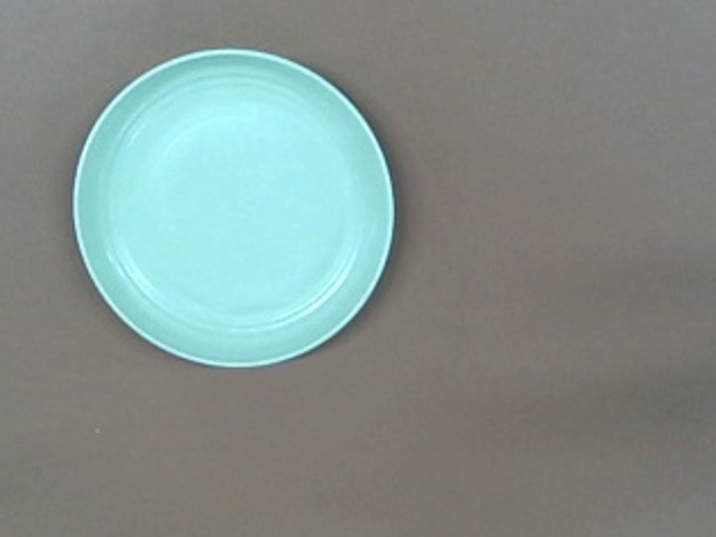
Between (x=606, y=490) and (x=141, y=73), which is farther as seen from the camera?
(x=606, y=490)

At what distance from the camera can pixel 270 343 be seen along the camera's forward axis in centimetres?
57.3

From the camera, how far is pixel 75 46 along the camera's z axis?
0.549 m

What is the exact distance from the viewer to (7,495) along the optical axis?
2.008 feet

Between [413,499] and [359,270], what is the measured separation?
175mm

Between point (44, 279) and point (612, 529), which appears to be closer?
point (44, 279)

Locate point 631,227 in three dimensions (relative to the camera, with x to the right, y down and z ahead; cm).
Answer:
(17.8, -2.6, 57.7)

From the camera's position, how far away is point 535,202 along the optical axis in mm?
572

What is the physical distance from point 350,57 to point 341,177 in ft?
0.243

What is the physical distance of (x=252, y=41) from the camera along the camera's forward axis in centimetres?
54.9

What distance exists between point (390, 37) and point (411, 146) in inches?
2.67

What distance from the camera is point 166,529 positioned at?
61.8cm

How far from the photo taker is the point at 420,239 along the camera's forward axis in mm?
576

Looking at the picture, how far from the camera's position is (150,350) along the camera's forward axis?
0.590m

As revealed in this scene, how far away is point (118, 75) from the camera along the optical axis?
553 millimetres

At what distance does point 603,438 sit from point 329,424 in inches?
7.52

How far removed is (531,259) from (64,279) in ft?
1.014

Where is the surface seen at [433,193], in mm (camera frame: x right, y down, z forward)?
(49, -48, 570)

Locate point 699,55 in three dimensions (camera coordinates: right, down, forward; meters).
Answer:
(0.212, -0.132, 0.555)

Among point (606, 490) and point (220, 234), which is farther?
point (606, 490)

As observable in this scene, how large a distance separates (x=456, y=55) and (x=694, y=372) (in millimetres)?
268
